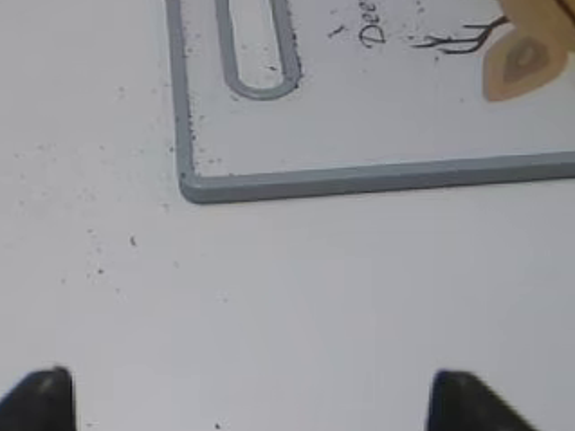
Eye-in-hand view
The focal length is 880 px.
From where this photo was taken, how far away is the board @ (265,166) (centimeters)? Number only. 42.0
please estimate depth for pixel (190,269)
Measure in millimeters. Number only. 391
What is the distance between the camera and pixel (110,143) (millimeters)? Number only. 435
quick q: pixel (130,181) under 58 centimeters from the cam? yes
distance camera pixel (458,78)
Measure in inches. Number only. 18.0
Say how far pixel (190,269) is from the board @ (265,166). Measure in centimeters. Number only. 6.4
